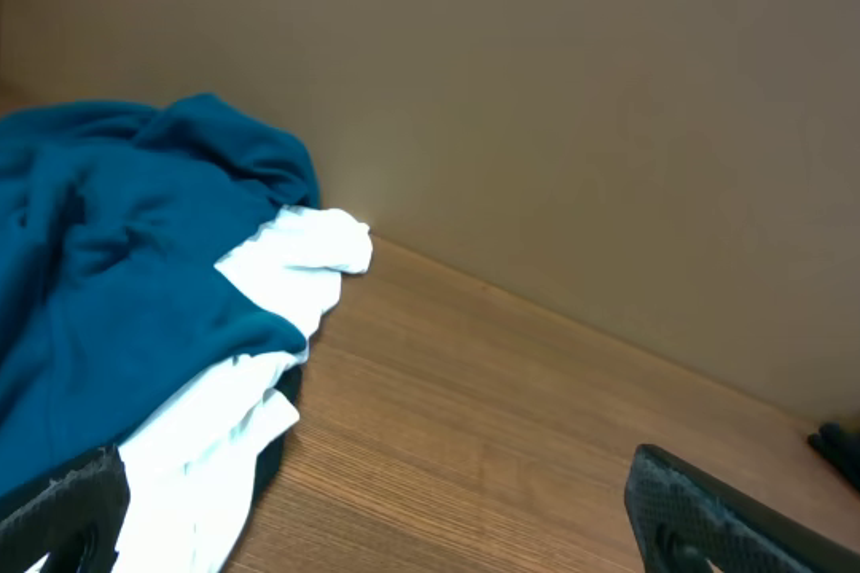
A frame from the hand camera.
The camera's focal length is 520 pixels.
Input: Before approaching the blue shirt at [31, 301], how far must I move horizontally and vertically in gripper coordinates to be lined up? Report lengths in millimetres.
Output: left by 192 mm, down by 58 mm
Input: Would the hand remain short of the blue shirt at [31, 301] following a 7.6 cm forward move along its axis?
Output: yes
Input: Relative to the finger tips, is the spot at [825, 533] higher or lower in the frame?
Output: lower
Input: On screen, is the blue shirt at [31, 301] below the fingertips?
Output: no
